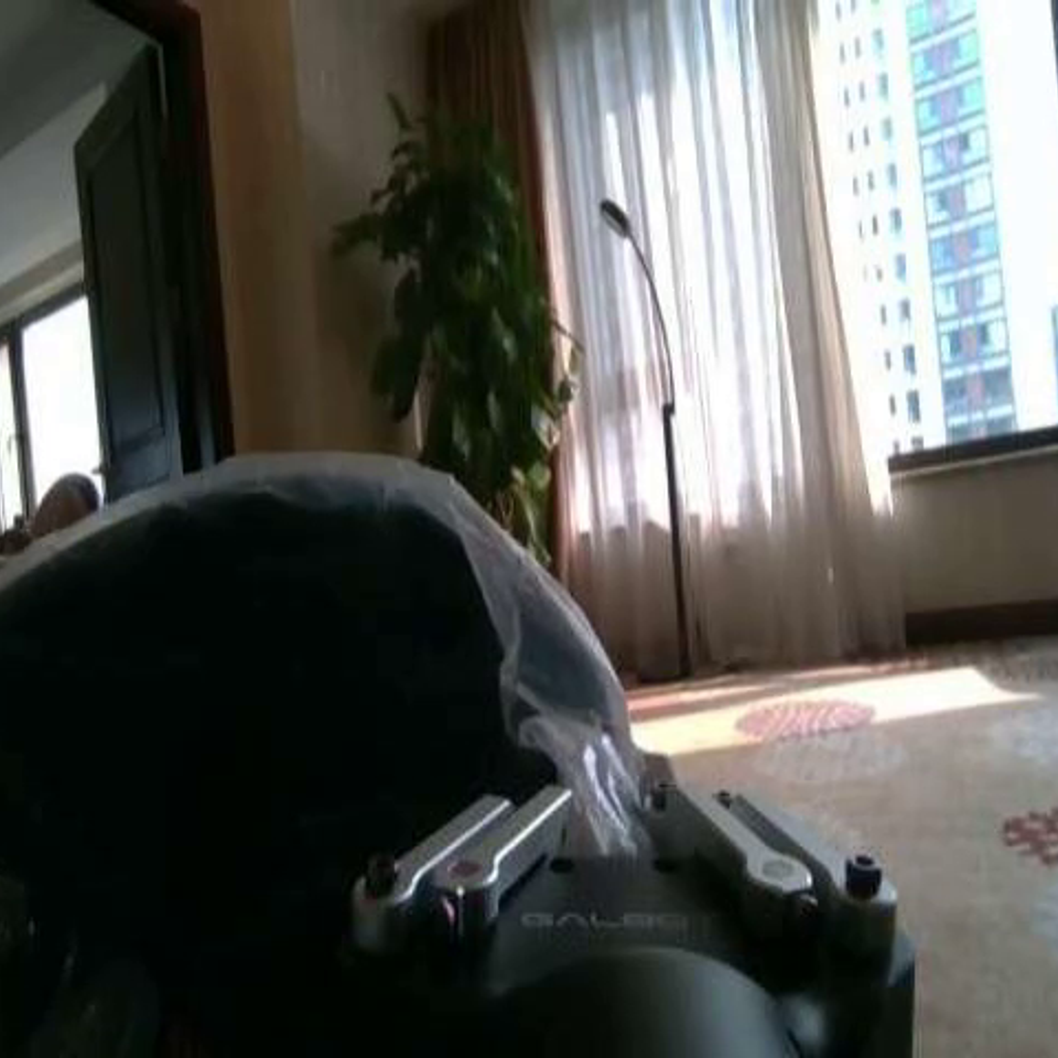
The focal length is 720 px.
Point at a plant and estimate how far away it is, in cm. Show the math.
Location: (477, 331)
Endpoints: (375, 365), (546, 300)
Span in pixels = √((546 - 375)² + (365 - 300)²) = 183 px
Real span ≈ 61.7 cm
Distance = focal length · real span / span in pixels = 720 · 61.7 / 183 = 242.8 cm
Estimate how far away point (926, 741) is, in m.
1.544
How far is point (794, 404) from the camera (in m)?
2.670
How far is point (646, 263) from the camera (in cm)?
296.3
